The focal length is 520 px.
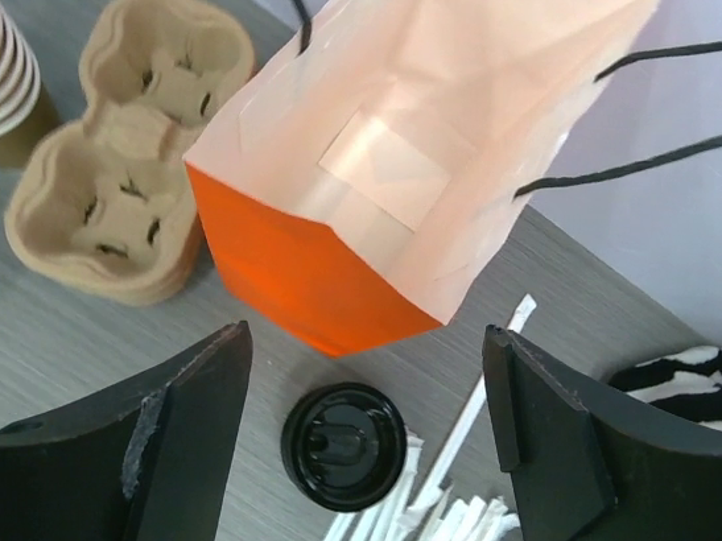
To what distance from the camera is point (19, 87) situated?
0.329 m

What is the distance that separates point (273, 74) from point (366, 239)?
275mm

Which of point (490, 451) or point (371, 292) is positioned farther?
point (490, 451)

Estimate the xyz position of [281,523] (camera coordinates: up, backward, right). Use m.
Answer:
(-0.200, -0.407, -0.063)

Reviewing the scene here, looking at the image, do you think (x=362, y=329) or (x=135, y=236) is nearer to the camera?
(x=362, y=329)

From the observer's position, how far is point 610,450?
73 millimetres

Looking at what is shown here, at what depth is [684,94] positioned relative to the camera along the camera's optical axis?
0.315m

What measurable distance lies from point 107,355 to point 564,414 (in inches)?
15.57

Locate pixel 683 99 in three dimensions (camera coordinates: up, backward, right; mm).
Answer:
(108, -319, 204)

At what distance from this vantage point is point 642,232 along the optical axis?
0.448 metres

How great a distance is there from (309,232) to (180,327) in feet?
0.894

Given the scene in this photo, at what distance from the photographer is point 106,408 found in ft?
0.279

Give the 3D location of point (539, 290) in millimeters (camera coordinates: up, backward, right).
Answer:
(-20, -494, 173)

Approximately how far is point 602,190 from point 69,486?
452mm

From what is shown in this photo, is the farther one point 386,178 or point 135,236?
point 386,178

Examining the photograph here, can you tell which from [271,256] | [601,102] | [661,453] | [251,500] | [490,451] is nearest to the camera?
[661,453]

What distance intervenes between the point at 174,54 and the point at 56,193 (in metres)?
0.138

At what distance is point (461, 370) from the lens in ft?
1.516

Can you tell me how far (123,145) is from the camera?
344 mm

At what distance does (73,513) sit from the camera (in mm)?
65

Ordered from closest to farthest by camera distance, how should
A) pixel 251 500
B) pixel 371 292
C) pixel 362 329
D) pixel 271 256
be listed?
pixel 371 292
pixel 271 256
pixel 362 329
pixel 251 500

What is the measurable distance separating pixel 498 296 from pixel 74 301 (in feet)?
1.188

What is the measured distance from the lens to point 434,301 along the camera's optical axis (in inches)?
7.75
